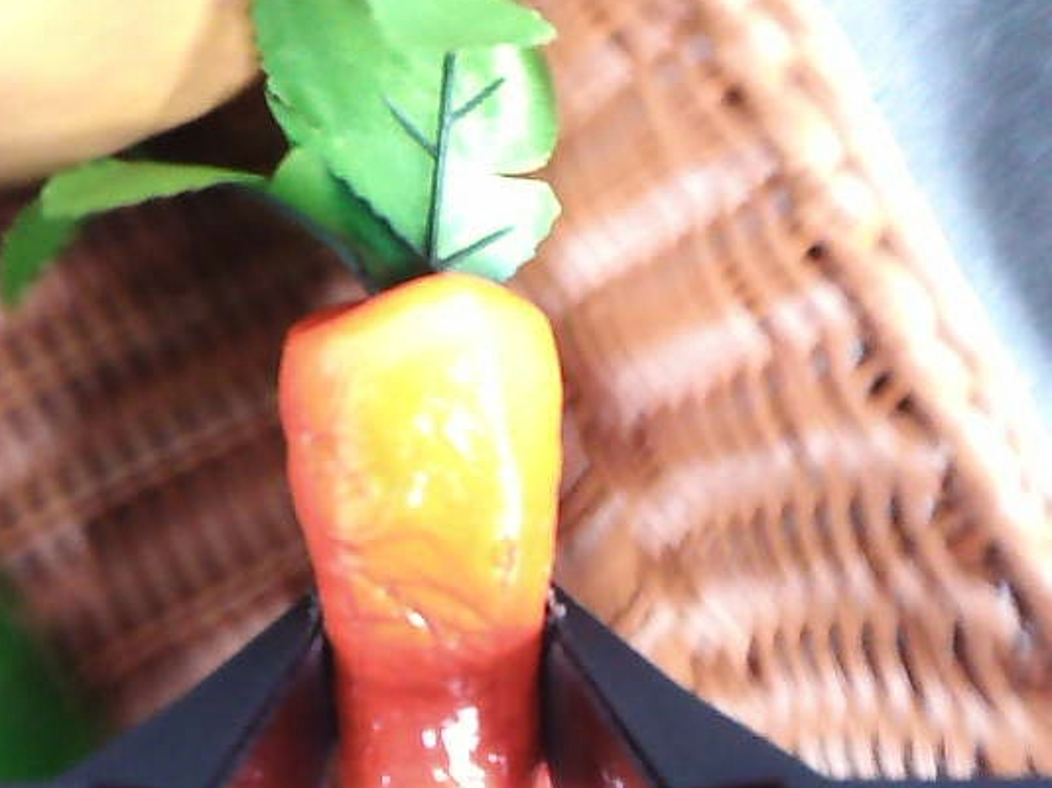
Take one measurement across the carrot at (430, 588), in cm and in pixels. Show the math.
True size: about 2.8 cm
Edge pixels: (319, 590), (546, 586)
Size in the image = sqrt((546 - 319)^2 + (590 - 586)^2) = 227 px
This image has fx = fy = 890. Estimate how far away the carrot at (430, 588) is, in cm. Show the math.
Depth = focal length * true size / size in the image = 890 * 2.8 / 227 = 11.0 cm
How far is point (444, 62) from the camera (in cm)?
10.8
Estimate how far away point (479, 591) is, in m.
0.106
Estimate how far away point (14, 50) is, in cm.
10.2
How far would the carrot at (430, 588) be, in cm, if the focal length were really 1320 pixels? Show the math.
Depth = focal length * true size / size in the image = 1320 * 2.8 / 227 = 16.3 cm
